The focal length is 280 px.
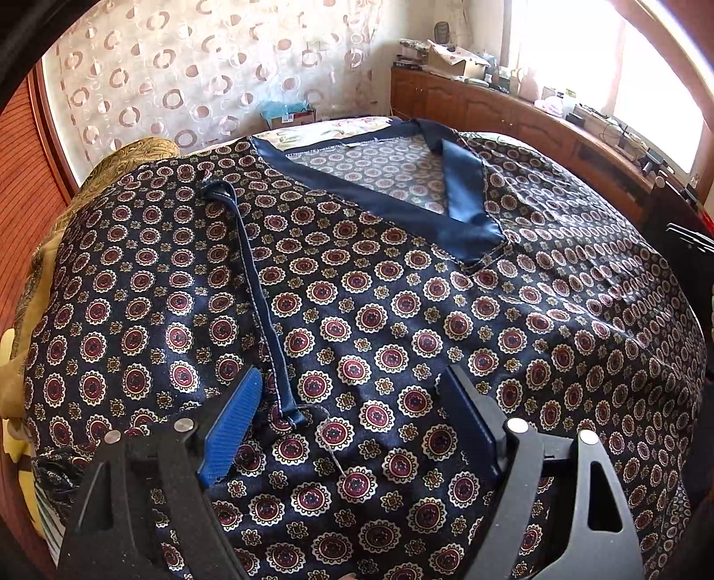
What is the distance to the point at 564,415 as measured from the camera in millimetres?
100

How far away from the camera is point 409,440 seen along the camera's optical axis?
0.330 feet

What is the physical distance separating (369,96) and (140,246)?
214.5cm

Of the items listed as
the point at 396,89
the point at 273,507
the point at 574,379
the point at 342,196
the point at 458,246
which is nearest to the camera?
the point at 273,507

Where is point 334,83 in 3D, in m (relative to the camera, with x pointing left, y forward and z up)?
(0.102, 1.487, 1.509)

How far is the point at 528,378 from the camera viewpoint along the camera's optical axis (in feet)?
0.363

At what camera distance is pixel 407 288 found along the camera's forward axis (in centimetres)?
14.9

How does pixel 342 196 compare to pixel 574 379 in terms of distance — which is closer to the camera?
pixel 574 379

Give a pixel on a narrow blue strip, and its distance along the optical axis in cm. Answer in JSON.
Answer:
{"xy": [259, 295], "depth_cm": 14.0}

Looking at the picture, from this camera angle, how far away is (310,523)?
7.9cm

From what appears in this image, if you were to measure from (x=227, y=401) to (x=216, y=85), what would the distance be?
1957 millimetres

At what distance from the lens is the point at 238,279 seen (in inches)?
5.73

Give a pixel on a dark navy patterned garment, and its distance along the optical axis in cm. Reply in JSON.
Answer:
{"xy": [379, 312], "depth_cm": 14.1}

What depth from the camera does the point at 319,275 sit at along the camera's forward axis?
0.505 ft

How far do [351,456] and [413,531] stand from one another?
41mm

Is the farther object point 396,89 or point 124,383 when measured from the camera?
point 396,89

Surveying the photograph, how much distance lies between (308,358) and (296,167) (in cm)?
18.9

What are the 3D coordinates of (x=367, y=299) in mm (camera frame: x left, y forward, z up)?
(-9, 145, 1)

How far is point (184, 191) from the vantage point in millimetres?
171

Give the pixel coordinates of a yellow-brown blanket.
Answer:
[40, 277]
